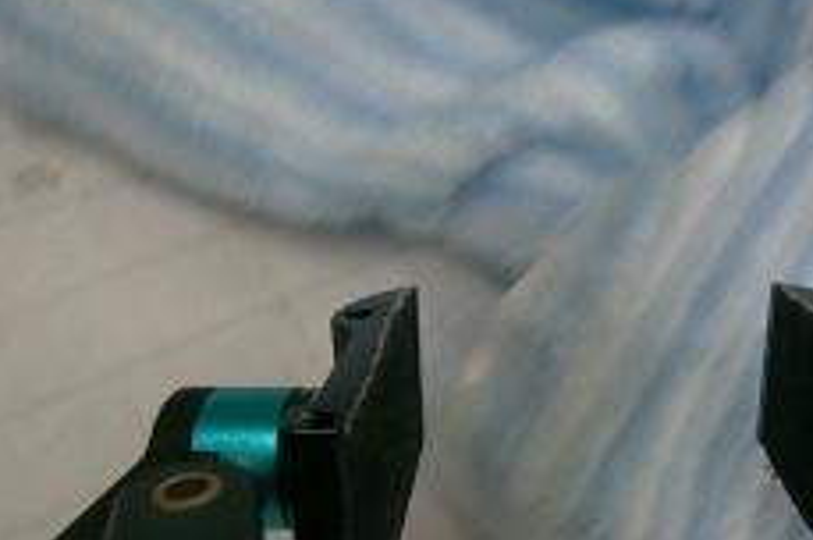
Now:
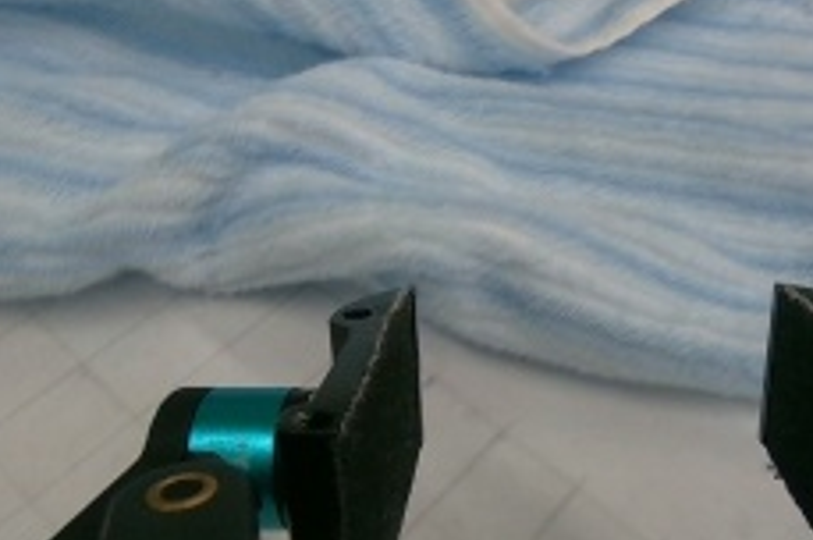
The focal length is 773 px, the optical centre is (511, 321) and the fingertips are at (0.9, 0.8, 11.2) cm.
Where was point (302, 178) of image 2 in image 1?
[568, 177]
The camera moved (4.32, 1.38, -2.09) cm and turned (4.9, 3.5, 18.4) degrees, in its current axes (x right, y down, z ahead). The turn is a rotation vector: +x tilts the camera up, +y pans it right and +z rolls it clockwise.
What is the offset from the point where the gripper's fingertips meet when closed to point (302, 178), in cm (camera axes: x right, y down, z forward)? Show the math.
Match in image 1: (568, 177)
Lens distortion: small
Corrected for the turn = (568, 177) rotated by (-4.9, -3.5, -18.4) degrees = (484, 241)
Shift in x = 484 - 302 = 182 px
Pixels from centre = 484 - 511 = -27 px
Depth = (focal length · move right - pixels from centre · move ahead) / shift = (773 · 4.32 - (-27) · (-2.09)) / 182 = (3339.36 - 56.43) / 182 = 3282.93 / 182 = 18.0 cm
Right of the camera = (x - centre x) · depth / focal length = (302 - 511) · 18.0 / 773 = -4.9 cm
Down from the camera = (y - centre y) · depth / focal length = (178 - 321) · 18.0 / 773 = -3.3 cm
Offset = (right, down, depth) - fingertips = (-4.9, -3.3, 18.0) - (0.9, 0.8, 11.2) = (-5.8, -4.1, 6.8) cm
Between the fingers? no
